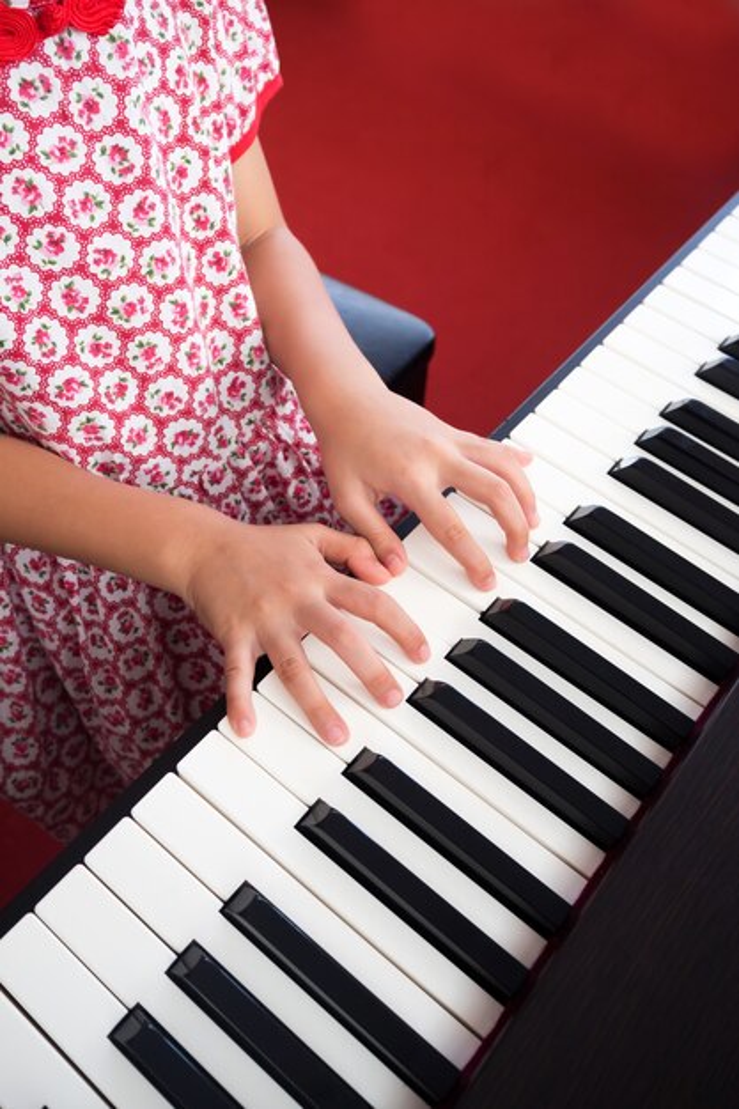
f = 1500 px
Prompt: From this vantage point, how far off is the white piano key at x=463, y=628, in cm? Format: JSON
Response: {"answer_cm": 59.9}

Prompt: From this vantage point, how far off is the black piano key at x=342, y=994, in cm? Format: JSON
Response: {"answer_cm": 51.9}

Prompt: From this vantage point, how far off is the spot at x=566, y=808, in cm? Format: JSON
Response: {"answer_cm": 55.4}

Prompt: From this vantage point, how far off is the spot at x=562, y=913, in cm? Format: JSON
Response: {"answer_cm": 53.5}

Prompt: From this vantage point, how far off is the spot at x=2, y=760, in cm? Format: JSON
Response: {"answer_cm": 83.1}

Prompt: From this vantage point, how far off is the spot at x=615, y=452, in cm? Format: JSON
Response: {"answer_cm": 65.6}

